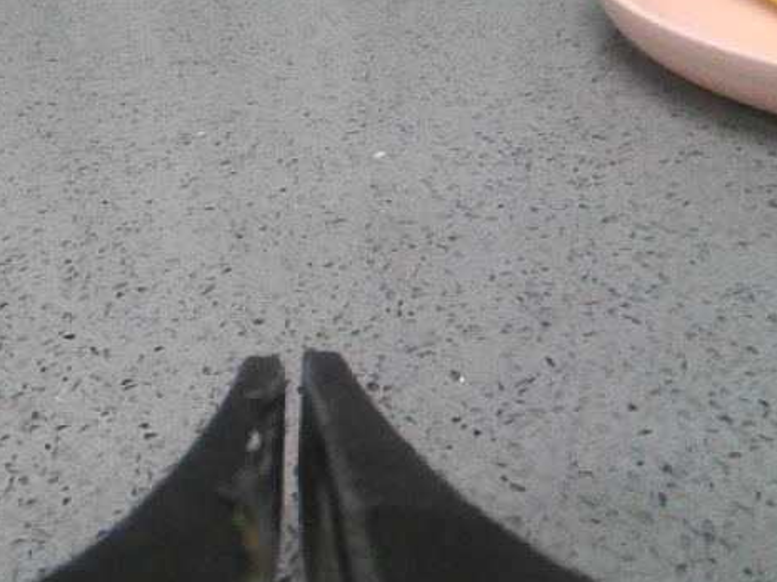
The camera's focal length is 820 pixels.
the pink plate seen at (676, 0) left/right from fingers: Right 148 millimetres
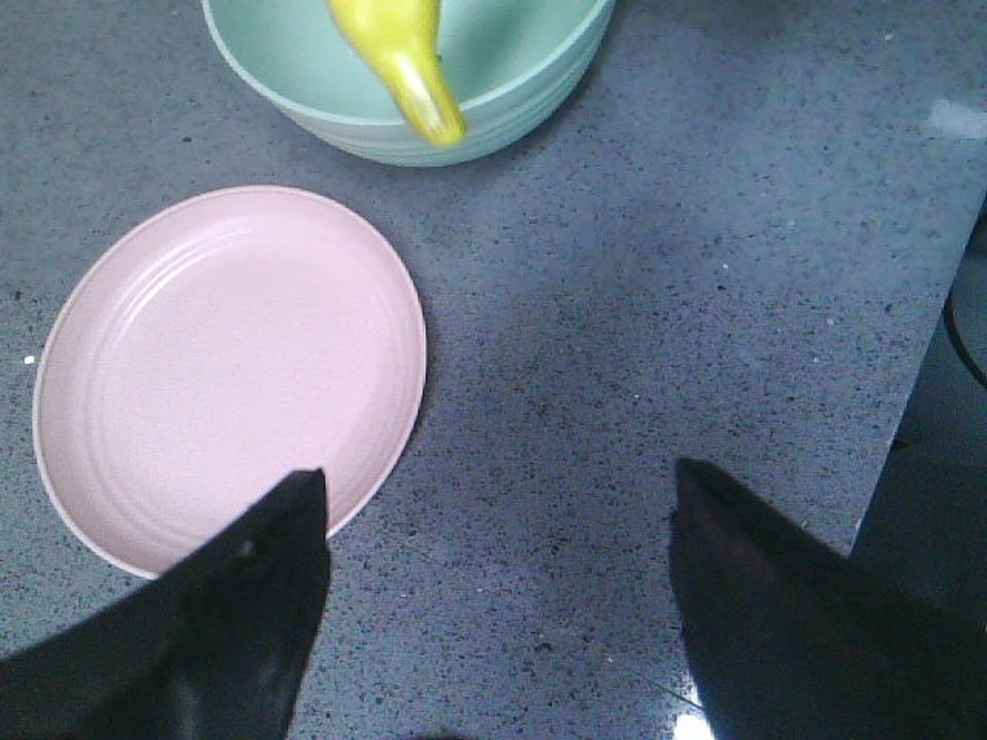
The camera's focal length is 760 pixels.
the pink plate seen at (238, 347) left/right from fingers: Left 127 millimetres
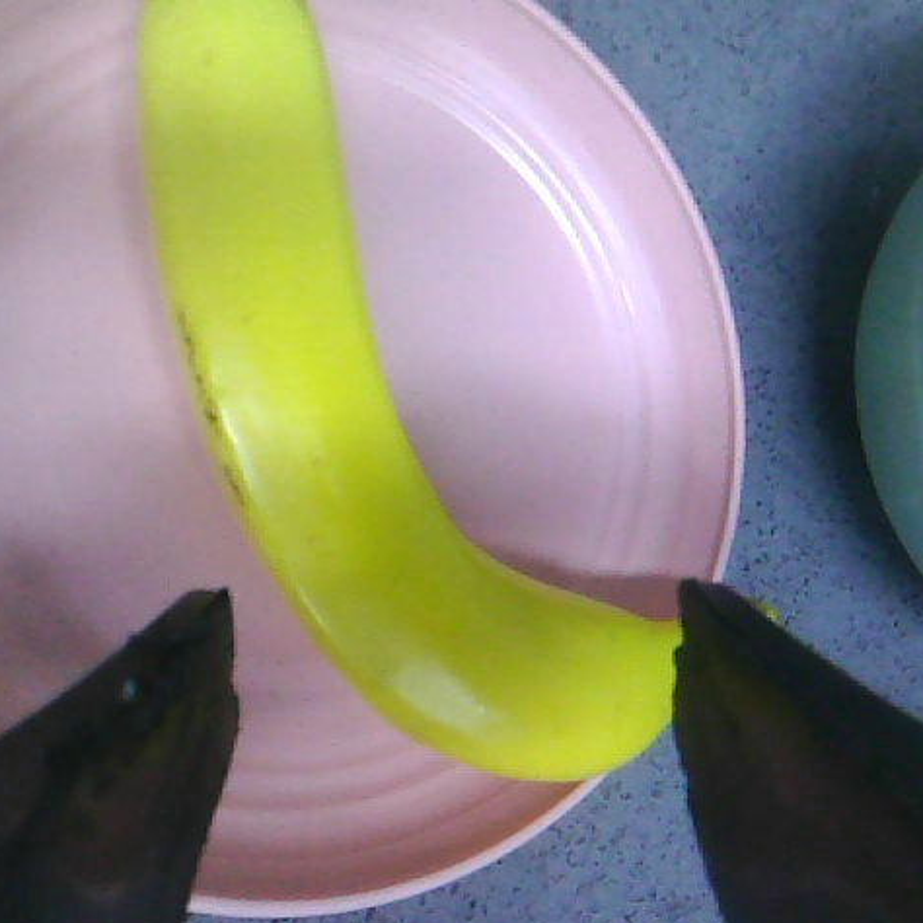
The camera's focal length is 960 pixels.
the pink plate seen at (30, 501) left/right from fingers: Left 77 millimetres
